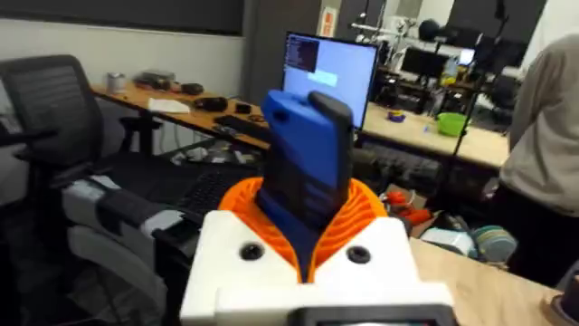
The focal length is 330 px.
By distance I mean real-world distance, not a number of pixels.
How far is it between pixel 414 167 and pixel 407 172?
18.6 cm

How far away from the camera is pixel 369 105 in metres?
2.774

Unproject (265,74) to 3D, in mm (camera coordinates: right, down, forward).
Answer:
(-278, -829, 3290)

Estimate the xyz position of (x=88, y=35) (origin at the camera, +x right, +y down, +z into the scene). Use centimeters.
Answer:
(-127.6, -76.0, 204.9)

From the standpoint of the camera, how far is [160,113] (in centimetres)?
172.4

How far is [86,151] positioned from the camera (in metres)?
1.753

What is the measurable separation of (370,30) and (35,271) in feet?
18.779

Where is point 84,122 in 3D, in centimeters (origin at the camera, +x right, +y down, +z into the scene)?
(-110.7, -18.7, 174.8)

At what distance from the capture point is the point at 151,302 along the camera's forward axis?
162.4 centimetres

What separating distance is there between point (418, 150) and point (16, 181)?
244.8cm

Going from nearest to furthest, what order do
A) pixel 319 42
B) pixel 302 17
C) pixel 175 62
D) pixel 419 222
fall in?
pixel 419 222 < pixel 319 42 < pixel 175 62 < pixel 302 17

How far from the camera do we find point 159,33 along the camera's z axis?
248.3cm

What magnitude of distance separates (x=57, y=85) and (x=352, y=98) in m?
1.420

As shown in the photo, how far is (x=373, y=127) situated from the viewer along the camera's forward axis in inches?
85.98

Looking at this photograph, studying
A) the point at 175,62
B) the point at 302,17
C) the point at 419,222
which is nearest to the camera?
the point at 419,222

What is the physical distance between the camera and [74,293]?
160.4 centimetres

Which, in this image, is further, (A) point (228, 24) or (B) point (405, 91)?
(B) point (405, 91)

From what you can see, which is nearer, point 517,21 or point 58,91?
point 58,91

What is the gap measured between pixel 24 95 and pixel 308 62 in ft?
4.198

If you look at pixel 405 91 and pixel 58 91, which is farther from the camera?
pixel 405 91

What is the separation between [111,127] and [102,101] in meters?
0.199

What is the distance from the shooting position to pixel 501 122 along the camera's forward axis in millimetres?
6099

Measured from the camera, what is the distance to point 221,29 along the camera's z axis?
9.862 ft
